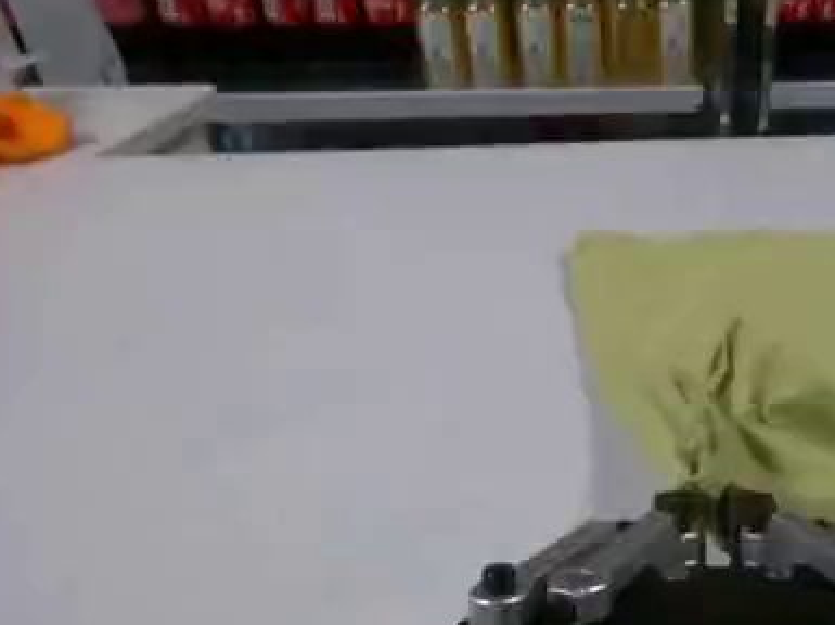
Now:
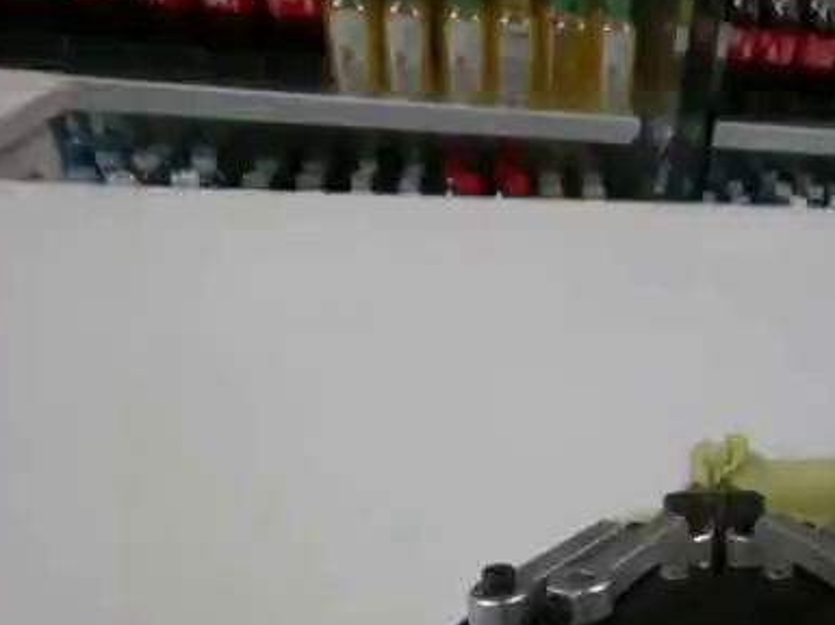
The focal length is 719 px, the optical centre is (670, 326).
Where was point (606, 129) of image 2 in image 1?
[670, 99]
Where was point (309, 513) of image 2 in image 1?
[354, 350]
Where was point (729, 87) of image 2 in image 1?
[786, 51]
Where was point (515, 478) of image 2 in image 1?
[516, 329]
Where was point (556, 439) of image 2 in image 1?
[555, 304]
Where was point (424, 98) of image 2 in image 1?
[503, 86]
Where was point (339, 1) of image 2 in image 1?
[426, 5]
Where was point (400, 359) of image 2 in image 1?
[440, 256]
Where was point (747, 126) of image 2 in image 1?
[808, 86]
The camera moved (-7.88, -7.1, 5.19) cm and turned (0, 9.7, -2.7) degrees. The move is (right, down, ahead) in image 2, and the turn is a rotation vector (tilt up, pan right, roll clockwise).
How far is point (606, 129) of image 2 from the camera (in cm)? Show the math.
In image 1: (670, 99)
Lens distortion: small
Without the rotation = (670, 99) rotated by (0, -9.7, 2.7) degrees = (558, 93)
Parallax in x = 558 - 606 = -48 px
Pixels from centre = 558 - 670 = -112 px
Depth = (focal length * move right - pixels from centre * move ahead) / parallax = (719 * (-7.88) - (-112) * 5.19) / (-48) = (-5665.72 - (-581.28)) / (-48) = -5084.44 / (-48) = 105.9 cm
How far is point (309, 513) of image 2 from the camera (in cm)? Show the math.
In image 1: (354, 350)
Lens distortion: small
Without the rotation = (354, 350) rotated by (0, -9.7, 2.7) degrees = (195, 333)
Parallax in y = 333 - 513 = -180 px
Pixels from centre = 333 - 326 = 7 px
Depth = (focal length * move down - pixels from centre * move ahead) / parallax = (719 * (-7.1) - 7 * 5.19) / (-180) = (-5104.9 - 36.33) / (-180) = -5141.23 / (-180) = 28.6 cm
